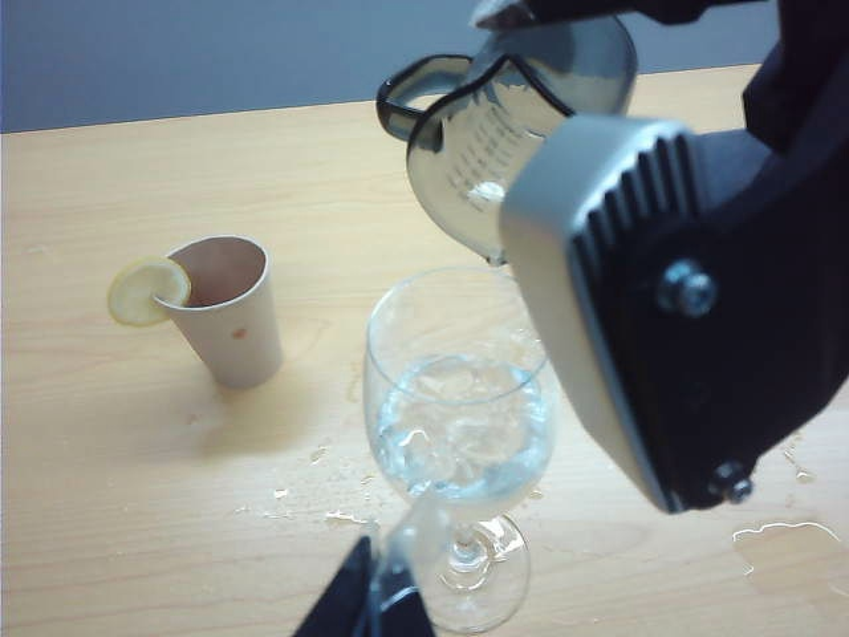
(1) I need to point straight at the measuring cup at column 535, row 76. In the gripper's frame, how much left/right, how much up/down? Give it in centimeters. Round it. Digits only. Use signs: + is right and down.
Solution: [4, -6]
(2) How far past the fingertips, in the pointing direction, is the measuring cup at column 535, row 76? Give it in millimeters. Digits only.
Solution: 115
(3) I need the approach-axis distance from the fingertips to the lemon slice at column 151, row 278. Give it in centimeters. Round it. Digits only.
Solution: 28
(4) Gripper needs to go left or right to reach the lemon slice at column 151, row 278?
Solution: left
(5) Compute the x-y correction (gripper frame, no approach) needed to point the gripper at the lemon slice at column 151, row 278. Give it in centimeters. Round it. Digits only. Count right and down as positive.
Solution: [-17, 8]
